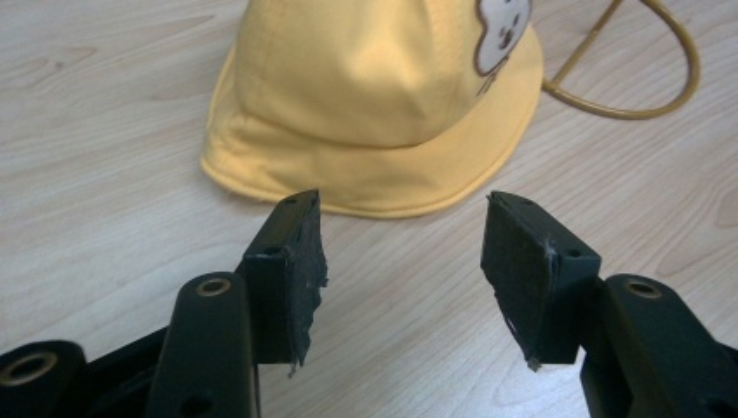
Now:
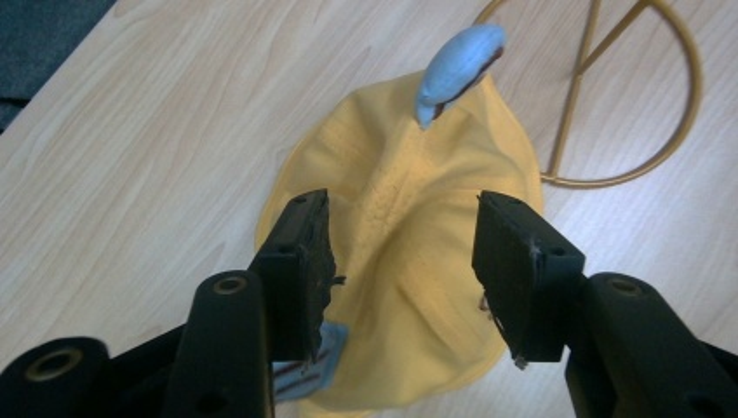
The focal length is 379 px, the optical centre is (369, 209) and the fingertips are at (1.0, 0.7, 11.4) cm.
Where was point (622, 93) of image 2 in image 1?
[628, 60]
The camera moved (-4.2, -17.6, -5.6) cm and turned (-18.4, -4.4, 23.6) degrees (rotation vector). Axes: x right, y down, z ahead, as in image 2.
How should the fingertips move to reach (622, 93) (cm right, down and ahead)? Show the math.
Match in image 1: (628, 60)
Lens distortion: small
With the camera's turn undone = (628, 60) rotated by (18.4, 4.4, -23.6) degrees = (612, -265)
Shift in y = -265 - 93 = -358 px
Pixels from centre = -265 - 209 = -474 px
Depth = (focal length × move down - pixels from centre × move ahead) / shift = (379 × (-17.6) - (-474) × (-5.6)) / (-358) = (-6670.4 - 2654.4) / (-358) = -9324.8 / (-358) = 26.0 cm
Right of the camera ≈ 17.6 cm
Down from the camera ≈ -8.1 cm
Offset = (right, down, depth) - fingertips = (17.6, -8.1, 26.0) - (1.0, 0.7, 11.4) = (16.6, -8.8, 14.6) cm
Would the fingertips close on that exact spot? no
